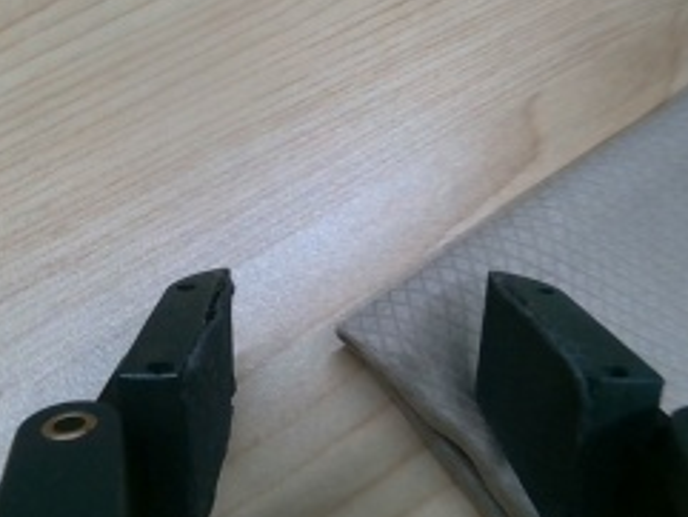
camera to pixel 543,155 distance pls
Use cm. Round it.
14

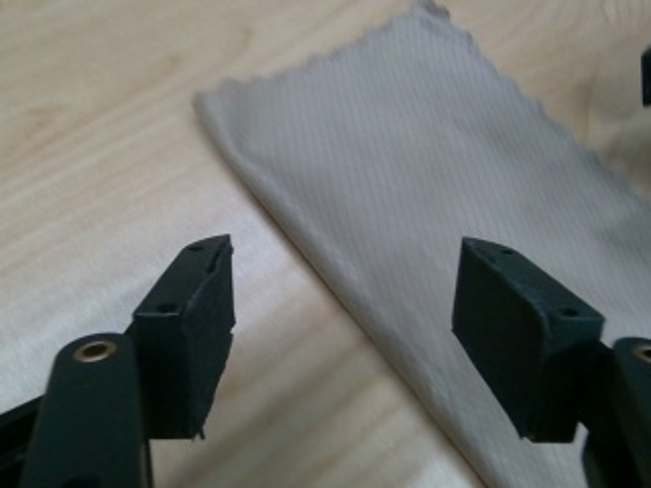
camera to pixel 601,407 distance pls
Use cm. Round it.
7

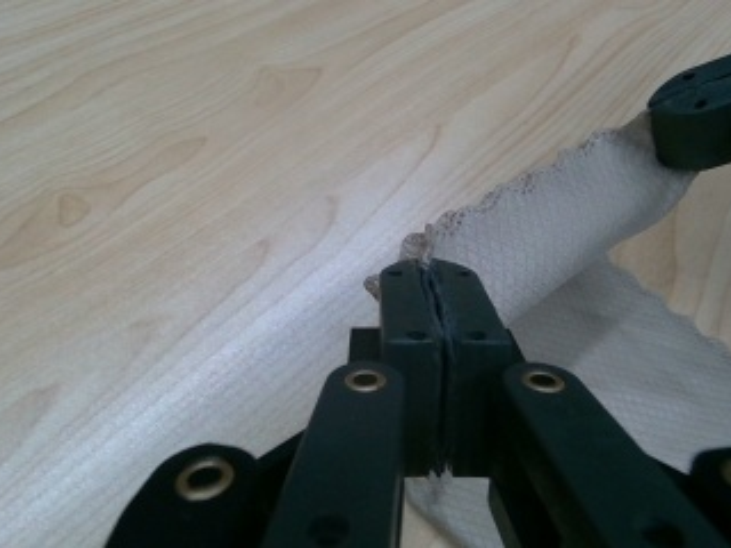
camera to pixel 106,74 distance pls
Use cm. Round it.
22

